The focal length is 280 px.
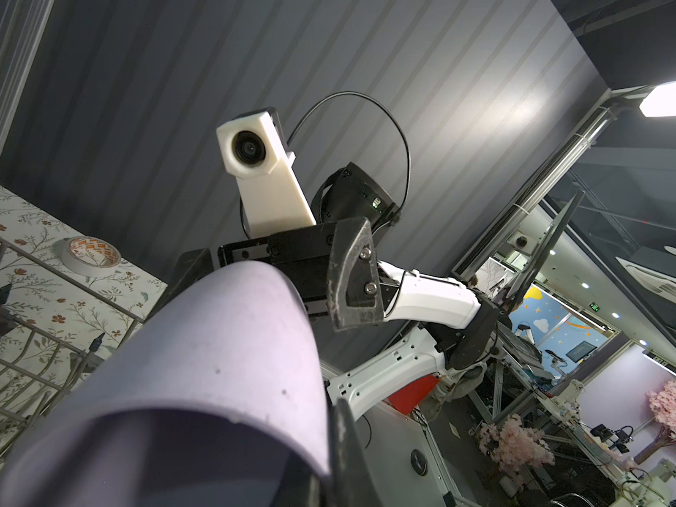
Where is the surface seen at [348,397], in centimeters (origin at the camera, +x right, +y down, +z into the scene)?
(1.5, 21.3, 45.0)

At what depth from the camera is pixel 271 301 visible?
99 mm

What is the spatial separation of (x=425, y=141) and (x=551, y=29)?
0.32 meters

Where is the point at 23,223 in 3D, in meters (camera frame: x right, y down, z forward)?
(-0.589, -0.053, 0.504)

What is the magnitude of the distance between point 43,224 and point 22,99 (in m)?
0.24

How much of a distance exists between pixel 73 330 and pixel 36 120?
1.412 ft

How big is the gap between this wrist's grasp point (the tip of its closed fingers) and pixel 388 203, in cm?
21.1

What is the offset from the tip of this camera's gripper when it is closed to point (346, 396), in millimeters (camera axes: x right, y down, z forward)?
(18, 162, 357)

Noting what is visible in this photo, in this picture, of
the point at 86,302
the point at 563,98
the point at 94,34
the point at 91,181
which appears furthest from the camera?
the point at 563,98

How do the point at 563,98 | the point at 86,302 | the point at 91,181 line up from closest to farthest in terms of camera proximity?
the point at 86,302, the point at 91,181, the point at 563,98

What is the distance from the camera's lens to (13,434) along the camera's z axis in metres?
0.30

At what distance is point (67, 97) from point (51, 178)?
0.17 m

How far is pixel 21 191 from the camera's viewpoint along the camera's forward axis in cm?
58.5

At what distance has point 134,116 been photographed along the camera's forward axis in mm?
563

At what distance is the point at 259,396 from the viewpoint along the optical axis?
0.197 feet

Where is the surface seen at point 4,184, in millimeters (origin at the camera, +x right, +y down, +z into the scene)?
(-716, -139, 577)

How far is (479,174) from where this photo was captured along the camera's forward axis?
692mm

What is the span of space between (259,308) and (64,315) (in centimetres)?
54.1

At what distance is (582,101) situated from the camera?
663mm

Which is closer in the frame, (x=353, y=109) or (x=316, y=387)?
(x=316, y=387)

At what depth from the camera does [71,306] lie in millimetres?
452

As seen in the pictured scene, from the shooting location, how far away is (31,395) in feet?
1.10

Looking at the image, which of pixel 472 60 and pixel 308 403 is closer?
pixel 308 403

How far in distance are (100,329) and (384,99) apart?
67.0cm

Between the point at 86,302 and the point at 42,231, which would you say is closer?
the point at 86,302

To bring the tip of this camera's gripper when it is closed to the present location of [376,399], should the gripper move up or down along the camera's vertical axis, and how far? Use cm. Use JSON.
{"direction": "down", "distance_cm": 16.7}

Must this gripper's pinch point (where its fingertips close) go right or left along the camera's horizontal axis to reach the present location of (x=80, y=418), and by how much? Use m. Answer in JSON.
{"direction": "left", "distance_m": 0.044}
